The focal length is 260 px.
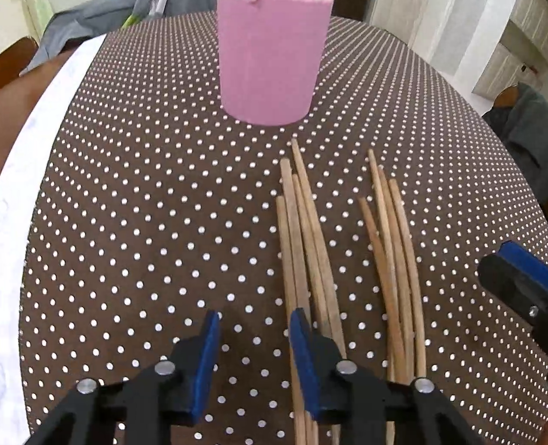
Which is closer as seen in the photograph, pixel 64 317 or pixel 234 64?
pixel 64 317

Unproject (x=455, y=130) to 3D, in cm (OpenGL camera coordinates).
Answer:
(22.3, 11.8, -25.5)

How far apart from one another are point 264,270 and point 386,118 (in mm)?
198

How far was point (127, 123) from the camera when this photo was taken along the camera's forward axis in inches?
7.56

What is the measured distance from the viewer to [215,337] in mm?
99

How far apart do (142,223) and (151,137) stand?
8.0cm

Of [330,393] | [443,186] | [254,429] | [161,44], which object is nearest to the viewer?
[330,393]

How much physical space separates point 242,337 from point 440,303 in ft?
0.42

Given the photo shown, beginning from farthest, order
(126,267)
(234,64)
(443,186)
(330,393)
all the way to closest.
(443,186), (234,64), (126,267), (330,393)

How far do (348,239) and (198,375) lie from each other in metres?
0.12

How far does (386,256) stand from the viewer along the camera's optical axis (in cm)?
15.3

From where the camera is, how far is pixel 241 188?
0.17 meters

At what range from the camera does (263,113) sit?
0.631 ft

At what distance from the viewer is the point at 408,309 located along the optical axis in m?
0.14

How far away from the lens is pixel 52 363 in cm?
9.7

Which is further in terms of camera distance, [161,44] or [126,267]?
[161,44]

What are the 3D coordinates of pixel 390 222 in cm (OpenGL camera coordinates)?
(7.8, 0.1, -16.6)

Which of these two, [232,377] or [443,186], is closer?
[232,377]

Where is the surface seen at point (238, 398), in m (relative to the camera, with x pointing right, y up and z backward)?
(-0.016, -0.086, -0.107)

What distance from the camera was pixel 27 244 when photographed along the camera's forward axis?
0.424ft

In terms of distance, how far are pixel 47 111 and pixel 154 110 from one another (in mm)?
162

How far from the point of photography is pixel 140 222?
0.15 metres

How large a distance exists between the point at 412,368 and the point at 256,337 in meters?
0.09
